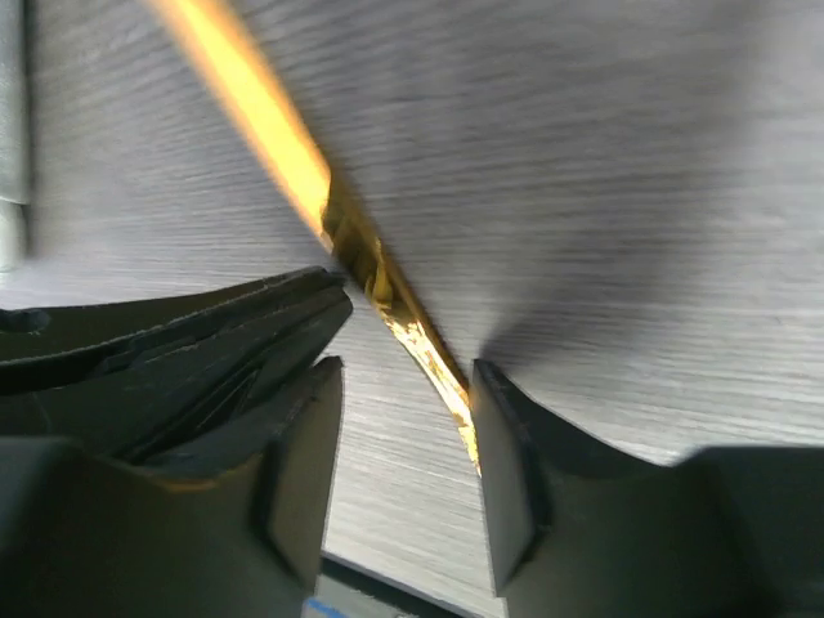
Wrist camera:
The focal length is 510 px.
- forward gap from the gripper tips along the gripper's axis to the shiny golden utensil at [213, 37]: 5.2 cm
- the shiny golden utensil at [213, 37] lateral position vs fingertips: Left by 4.9 cm
